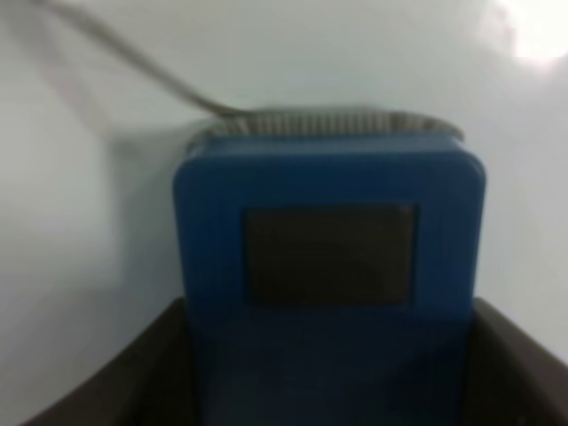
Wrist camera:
Please report the distance between the lens and the spot at pixel (139, 31). Use cm. No need to be exact.
Around 11 cm.

How far is the spot at pixel (35, 174) from where the picture was taken? Use cm. No need to be exact.
Around 11 cm.

Distance of the spot at pixel (190, 211) relative to the spot at pixel (139, 31)? Use cm. No need to be exact.
Around 4 cm.

What's the length of the vector from the spot at pixel (302, 296) to the spot at pixel (157, 52)? Use cm. No need to be exact.
Around 6 cm.

Give me the direct distance from the spot at pixel (564, 138) to the spot at pixel (132, 204). Use cm. No need to be exact.
Around 10 cm.

Work out how far the spot at pixel (564, 138) is from the camera's viewpoint. Use cm. No need to be exact.
Around 12 cm.

